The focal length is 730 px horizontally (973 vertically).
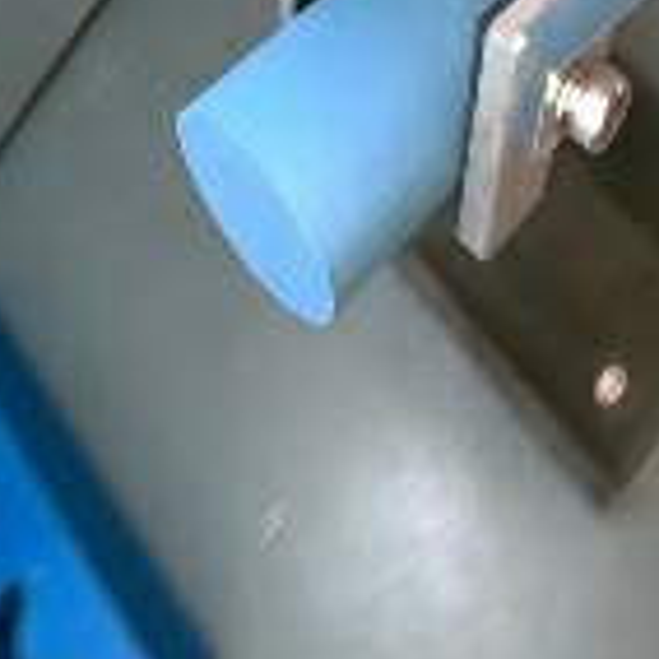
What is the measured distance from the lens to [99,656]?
29.6cm

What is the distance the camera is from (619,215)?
0.30 meters

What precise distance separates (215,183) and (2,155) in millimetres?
330

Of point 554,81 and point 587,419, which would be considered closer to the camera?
point 554,81

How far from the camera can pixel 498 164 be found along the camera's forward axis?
123 millimetres

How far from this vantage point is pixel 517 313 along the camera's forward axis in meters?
0.30

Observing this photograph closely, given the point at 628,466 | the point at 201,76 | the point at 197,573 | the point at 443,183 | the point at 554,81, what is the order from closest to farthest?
1. the point at 554,81
2. the point at 443,183
3. the point at 628,466
4. the point at 197,573
5. the point at 201,76

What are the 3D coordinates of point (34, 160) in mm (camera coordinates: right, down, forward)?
(-166, -72, 412)

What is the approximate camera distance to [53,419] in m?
0.37

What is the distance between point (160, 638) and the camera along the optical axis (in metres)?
0.31

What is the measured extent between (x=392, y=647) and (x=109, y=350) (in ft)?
0.59

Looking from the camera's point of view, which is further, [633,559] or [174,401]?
[174,401]

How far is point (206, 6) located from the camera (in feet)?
1.28

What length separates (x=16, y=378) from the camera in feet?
1.21

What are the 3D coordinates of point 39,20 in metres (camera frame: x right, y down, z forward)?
(-0.161, -0.129, 0.401)

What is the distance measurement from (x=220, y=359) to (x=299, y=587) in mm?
89

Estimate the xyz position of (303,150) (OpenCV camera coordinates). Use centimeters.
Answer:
(-0.4, -2.3, 12.1)

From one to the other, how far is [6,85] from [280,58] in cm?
33.2

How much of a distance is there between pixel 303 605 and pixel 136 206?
6.94 inches

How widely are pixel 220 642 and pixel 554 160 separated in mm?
218

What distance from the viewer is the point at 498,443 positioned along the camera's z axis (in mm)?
307

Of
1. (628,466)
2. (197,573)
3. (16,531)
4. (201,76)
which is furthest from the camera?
(201,76)
